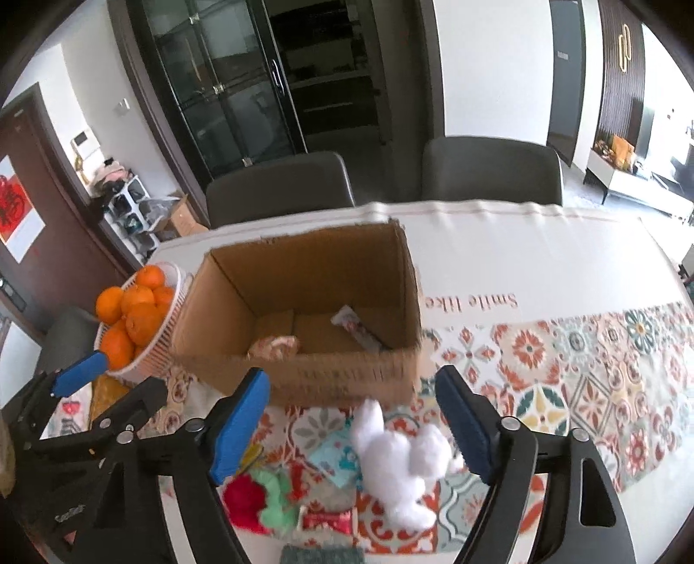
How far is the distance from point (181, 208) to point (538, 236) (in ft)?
5.95

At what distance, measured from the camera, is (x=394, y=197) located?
1.67m

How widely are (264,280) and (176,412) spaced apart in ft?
0.87

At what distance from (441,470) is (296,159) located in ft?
1.94

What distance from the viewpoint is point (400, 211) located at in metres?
0.52

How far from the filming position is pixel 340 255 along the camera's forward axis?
0.29m

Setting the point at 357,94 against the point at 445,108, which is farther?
the point at 357,94

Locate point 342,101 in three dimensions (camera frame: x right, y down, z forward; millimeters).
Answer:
(-98, -2234, 2431)

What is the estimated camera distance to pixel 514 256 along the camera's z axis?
1.306ft

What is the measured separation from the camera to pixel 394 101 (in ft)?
3.76

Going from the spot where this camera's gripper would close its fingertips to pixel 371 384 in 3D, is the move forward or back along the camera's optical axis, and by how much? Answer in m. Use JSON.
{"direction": "forward", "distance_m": 0.083}

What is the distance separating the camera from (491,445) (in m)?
0.07

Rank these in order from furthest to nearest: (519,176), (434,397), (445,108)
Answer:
(445,108)
(519,176)
(434,397)

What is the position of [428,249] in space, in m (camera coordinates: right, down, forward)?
(0.133, -0.085, 0.440)

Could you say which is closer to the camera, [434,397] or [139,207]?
[434,397]

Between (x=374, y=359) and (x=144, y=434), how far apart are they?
0.44 meters

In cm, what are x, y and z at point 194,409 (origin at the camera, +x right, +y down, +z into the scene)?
(-23.9, 16.8, 33.2)

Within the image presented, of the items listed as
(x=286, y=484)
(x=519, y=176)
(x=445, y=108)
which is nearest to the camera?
(x=286, y=484)

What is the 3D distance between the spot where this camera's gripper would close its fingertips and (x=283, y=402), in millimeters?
200

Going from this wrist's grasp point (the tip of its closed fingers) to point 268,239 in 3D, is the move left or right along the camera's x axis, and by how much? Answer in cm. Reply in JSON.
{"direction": "left", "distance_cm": 9.2}

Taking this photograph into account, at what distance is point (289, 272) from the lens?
0.32 metres

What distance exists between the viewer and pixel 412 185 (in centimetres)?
158.4

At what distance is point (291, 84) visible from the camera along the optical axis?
224.1 centimetres

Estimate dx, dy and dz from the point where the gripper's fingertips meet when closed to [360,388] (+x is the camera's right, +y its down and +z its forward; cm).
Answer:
(0.7, 4.2, 9.6)

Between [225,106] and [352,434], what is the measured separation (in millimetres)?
1591

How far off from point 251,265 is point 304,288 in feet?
0.25

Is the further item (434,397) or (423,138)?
(423,138)
